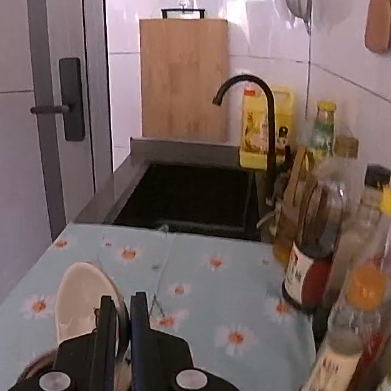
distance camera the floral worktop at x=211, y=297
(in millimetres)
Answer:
578mm.
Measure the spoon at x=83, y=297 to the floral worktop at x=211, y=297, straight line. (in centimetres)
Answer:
46.6cm.
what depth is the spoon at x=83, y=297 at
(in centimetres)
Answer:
13.2cm.
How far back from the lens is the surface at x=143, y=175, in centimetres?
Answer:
103.3cm.
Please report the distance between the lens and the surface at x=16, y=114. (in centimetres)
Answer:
122.3cm.
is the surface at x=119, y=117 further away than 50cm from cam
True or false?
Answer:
True.
